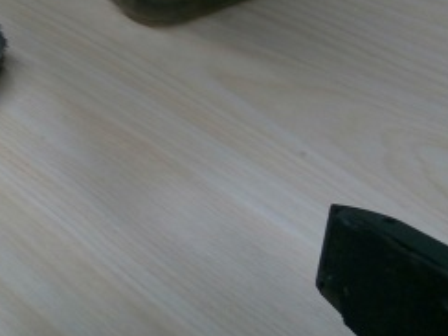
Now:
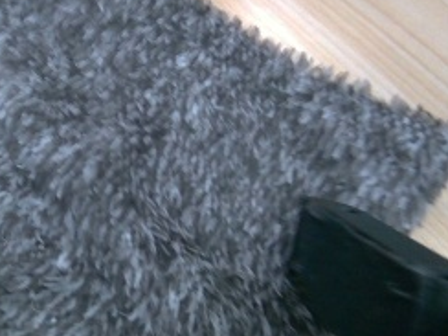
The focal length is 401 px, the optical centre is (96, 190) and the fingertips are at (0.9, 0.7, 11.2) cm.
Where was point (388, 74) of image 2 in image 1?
[4, 13]
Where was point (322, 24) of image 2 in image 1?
out of view
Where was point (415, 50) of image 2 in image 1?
[28, 2]
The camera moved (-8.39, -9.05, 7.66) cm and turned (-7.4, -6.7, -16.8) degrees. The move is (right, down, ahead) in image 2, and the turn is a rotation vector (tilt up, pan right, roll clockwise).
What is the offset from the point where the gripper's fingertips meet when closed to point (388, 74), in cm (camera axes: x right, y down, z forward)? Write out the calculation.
Match in image 1: (4, 13)
Lens distortion: small
Without the rotation = (4, 13) rotated by (7.4, 6.7, 16.8) degrees = (113, -63)
Disparity in x = 113 - 388 = -275 px
Pixels from centre = 113 - 96 = 17 px
Depth = (focal length × move right - pixels from centre × move ahead) / disparity = (401 × (-8.39) - 17 × 7.66) / (-275) = (-3364.39 - 130.22) / (-275) = -3494.61 / (-275) = 12.7 cm
Right of the camera ≈ 9.4 cm
Down from the camera ≈ -3.7 cm
From the fingertips = (right, down, depth) - fingertips = (9.4, -3.7, 12.7) - (0.9, 0.7, 11.2) = (8.5, -4.4, 1.5) cm
Would the fingertips close on that exact spot? no
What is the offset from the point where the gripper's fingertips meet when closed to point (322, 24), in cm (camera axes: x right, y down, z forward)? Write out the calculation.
Match in image 1: out of view, so can't triangulate
Estimated depth ≈ 13.5 cm
Right of the camera = (x - centre x) × depth / focal length = (322 - 96) × 13.5 / 401 = 7.6 cm
Down from the camera = (y - centre y) × depth / focal length = (24 - 190) × 13.5 / 401 = -5.6 cm
From the fingertips = (right, down, depth) - fingertips = (7.6, -5.6, 13.5) - (0.9, 0.7, 11.2) = (6.7, -6.3, 2.3) cm
Would the fingertips close on that exact spot? no
